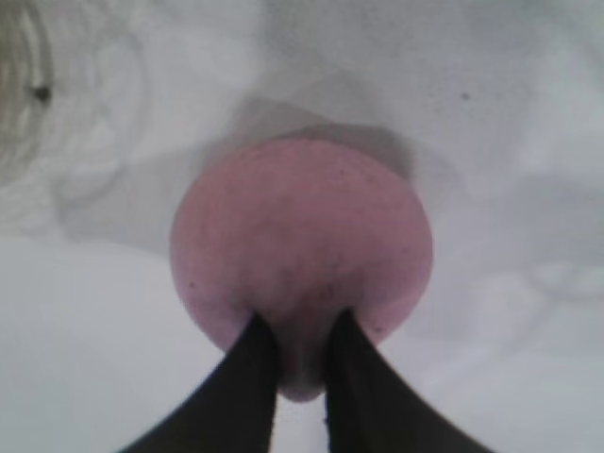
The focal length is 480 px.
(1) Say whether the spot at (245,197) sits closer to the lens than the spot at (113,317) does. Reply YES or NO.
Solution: YES
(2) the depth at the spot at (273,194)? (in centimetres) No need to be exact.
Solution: 12
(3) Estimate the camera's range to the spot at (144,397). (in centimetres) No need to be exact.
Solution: 21
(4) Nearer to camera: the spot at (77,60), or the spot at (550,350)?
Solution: spot at (77,60)
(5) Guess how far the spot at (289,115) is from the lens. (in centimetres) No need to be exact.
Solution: 15
